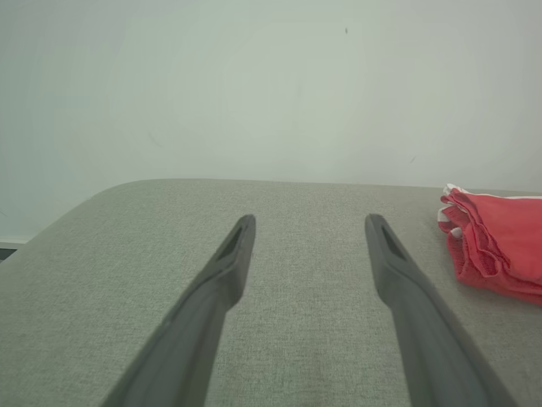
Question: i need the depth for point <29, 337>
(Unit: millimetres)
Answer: 226

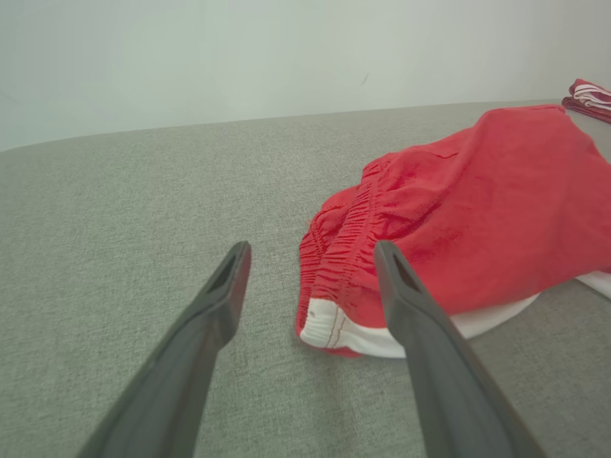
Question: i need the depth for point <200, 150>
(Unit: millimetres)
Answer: 323

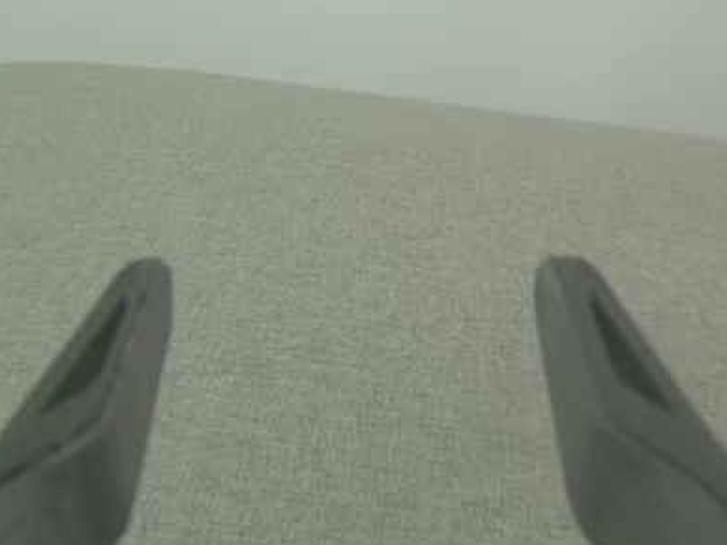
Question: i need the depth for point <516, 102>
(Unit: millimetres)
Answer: 647

